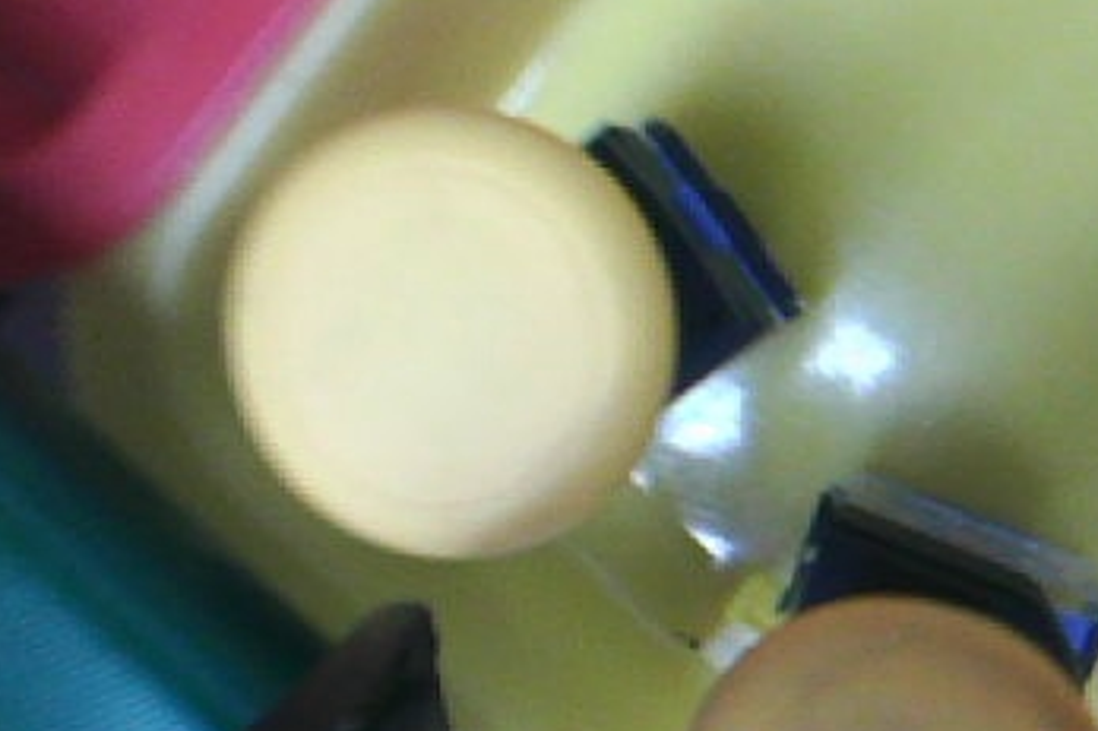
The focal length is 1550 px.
Q: Give your best guess for how wide the yellow button at (450, 337) is. [centimetres]
A: About 3.9 cm.
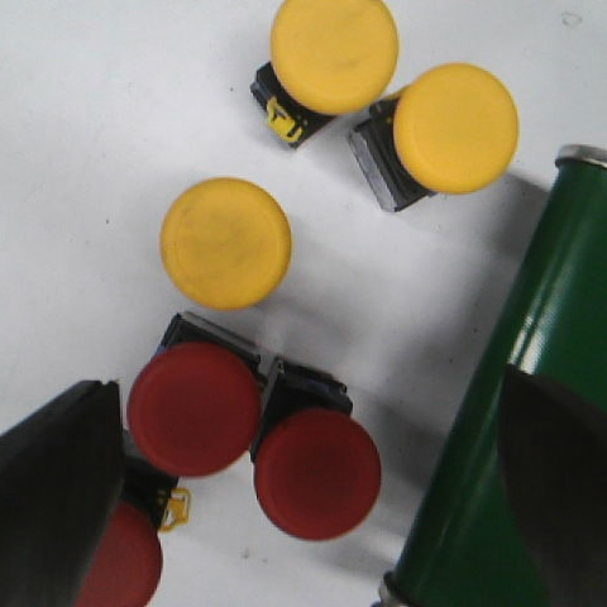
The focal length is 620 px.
Q: Give your best guess for how wide the yellow mushroom-head push button at (444, 135) is. [centimetres]
A: About 3.6 cm.
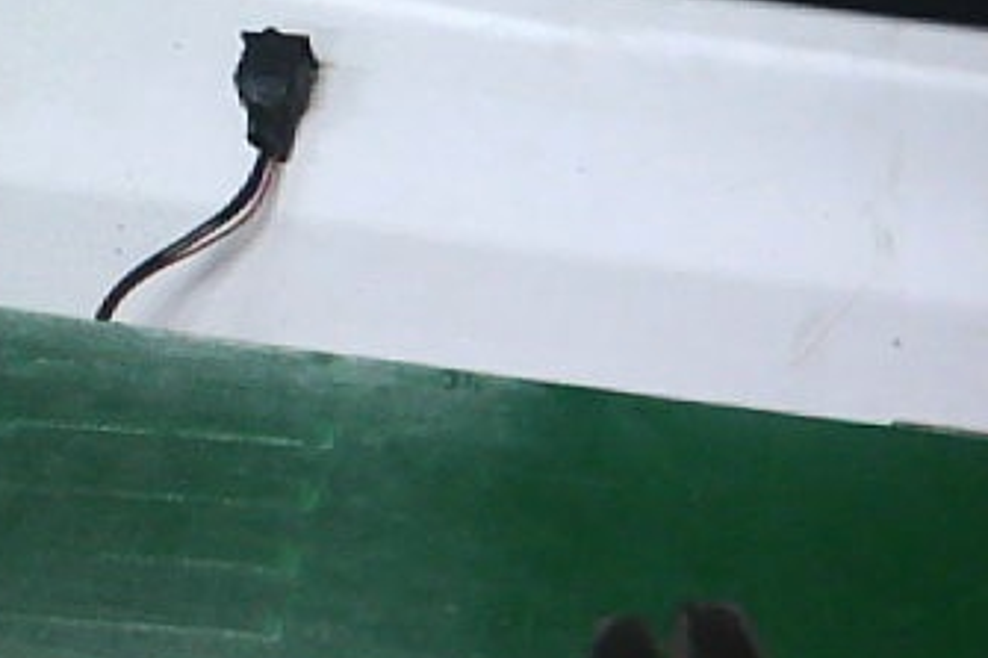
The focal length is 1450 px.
Q: Give your best guess for how wide the small black plug at (272, 78) is. [centimetres]
A: About 2.0 cm.
